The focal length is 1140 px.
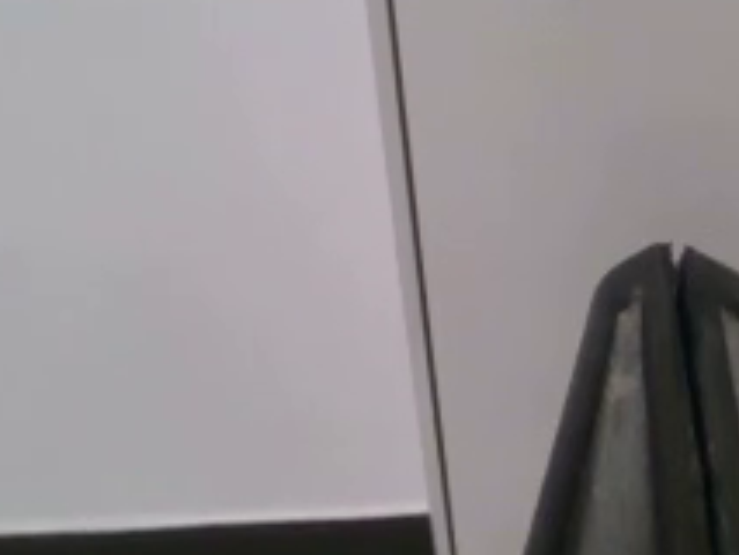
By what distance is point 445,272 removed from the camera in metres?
0.569

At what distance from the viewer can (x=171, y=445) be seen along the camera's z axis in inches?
41.30

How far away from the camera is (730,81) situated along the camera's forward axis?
502 mm

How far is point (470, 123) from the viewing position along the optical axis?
1.704ft

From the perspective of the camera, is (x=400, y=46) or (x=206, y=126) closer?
(x=400, y=46)

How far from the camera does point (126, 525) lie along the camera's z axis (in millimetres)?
1112

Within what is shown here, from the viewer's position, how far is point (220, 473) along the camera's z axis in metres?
1.067

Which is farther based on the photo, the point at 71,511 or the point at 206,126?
the point at 71,511

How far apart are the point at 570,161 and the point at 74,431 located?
2.132 ft

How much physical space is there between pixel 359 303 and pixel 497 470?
309 mm

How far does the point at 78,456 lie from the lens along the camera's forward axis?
106.4cm

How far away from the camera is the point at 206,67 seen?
32.43 inches

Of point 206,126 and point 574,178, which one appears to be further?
point 206,126

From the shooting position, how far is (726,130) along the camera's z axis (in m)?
0.517

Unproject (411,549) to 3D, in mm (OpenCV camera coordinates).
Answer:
(42, 263, 1096)

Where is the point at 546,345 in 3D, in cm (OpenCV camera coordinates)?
(9.4, 3.6, 59.6)

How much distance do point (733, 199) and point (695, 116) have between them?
0.172 feet

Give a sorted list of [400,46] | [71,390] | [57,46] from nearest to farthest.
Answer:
[400,46]
[57,46]
[71,390]

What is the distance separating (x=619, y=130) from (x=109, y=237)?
19.83 inches

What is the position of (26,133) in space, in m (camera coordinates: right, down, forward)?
(-0.236, -0.100, 0.868)

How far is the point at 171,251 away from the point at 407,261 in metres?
0.401

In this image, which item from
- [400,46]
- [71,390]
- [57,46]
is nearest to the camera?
[400,46]

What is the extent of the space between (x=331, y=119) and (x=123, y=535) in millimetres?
490
